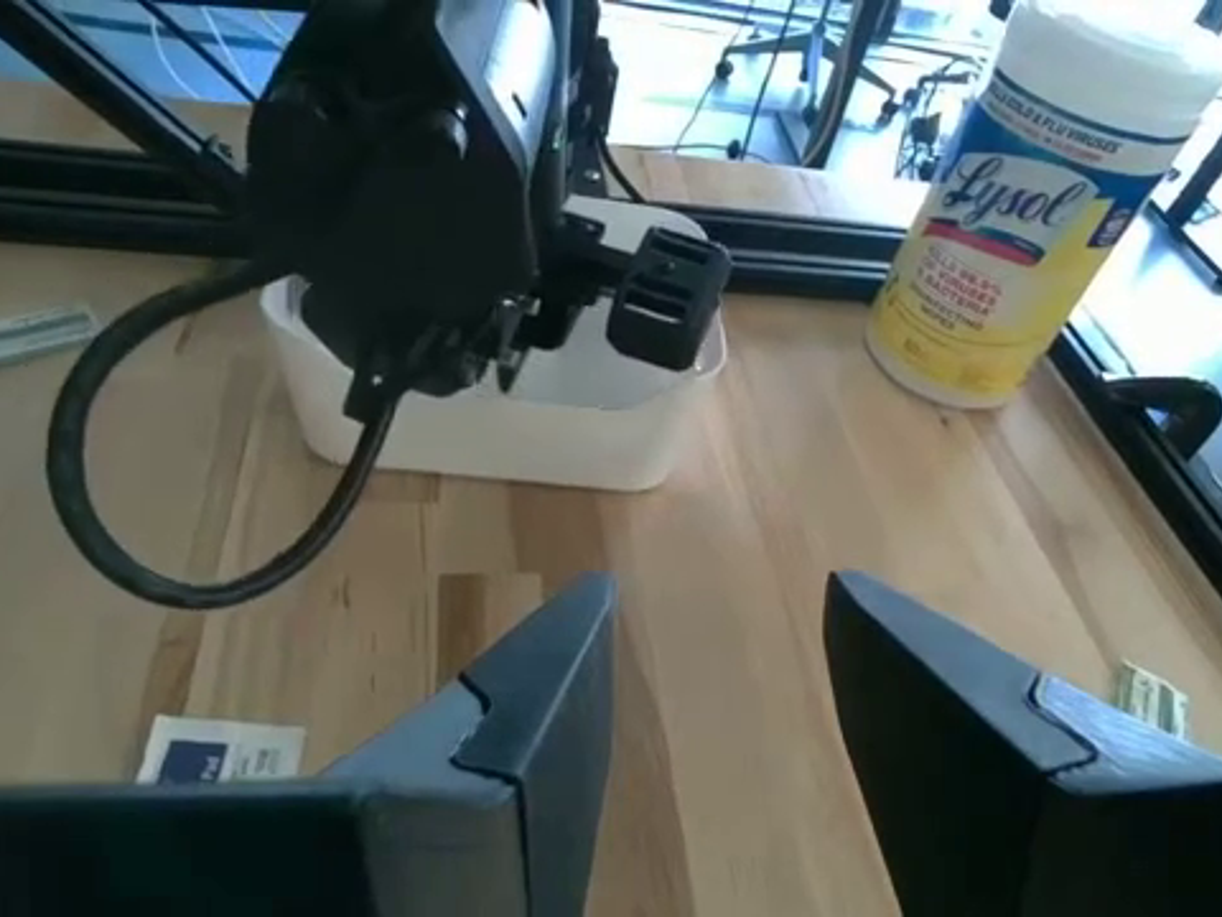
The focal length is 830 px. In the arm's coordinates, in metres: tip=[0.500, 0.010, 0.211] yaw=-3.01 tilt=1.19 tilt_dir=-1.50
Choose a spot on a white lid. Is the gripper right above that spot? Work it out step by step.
White lid: at (1118, 57)
Going straight down, the gripper lands: below the picture
Gap right in the picture: about 0.200 m
Gap up in the picture: about 0.328 m
Picture right, in the arm's axes = (cos(yaw), sin(yaw)) = (cos(-3.01), sin(-3.01)) = (-0.991, -0.131)
Picture up, in the arm's axes = (-sin(yaw), cos(yaw)) = (0.131, -0.991)
Move = gap right * picture right + gap up * picture up = 0.200 * (-0.991, -0.131) + 0.328 * (0.131, -0.991) = (-0.155, -0.351) m
Target = tip + move = (0.500, 0.010) + (-0.155, -0.351) = (0.345, -0.341) m
Length of the move = sqrt((-0.155)^2 + (-0.351)^2) = 0.384 m
Lined up (within 0.02 m)? 0.384 >= 0.02, so no
